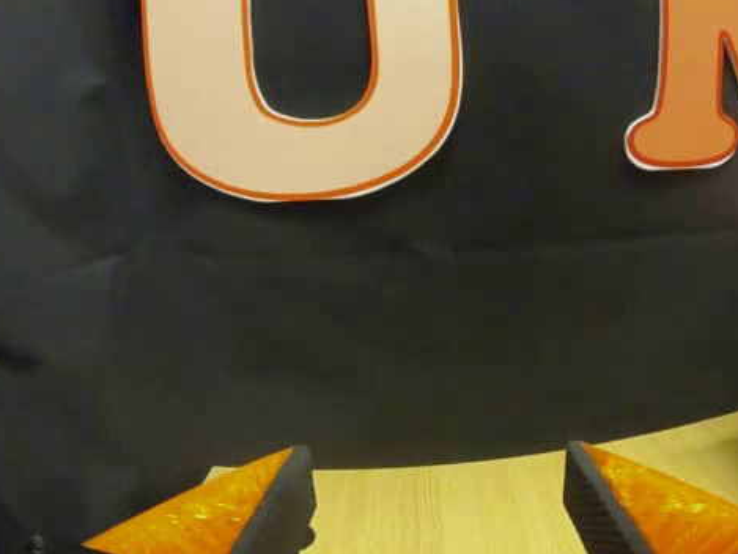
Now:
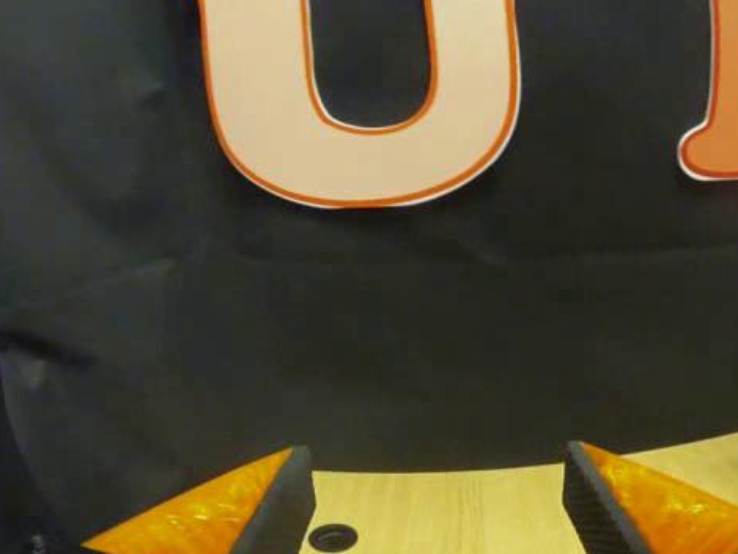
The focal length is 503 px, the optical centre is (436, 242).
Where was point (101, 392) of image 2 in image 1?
[52, 395]
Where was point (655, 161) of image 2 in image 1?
[601, 151]
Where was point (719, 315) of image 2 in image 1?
[670, 305]
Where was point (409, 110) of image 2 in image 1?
[349, 102]
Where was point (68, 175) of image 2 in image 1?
[13, 174]
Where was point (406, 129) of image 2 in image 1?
[346, 121]
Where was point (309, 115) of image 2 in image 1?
[248, 108]
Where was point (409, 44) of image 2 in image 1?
[351, 35]
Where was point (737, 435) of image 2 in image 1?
[693, 426]
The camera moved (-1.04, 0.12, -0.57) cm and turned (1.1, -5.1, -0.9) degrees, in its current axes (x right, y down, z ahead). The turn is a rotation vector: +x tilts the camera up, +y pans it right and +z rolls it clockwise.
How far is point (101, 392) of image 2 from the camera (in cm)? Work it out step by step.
Match in image 1: (52, 395)
Lens distortion: too large to triangulate
Depth by eye: about 40.5 cm
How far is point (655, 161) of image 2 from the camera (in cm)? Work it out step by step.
Match in image 1: (601, 151)
Lens distortion: too large to triangulate
Depth by eye: about 40.1 cm
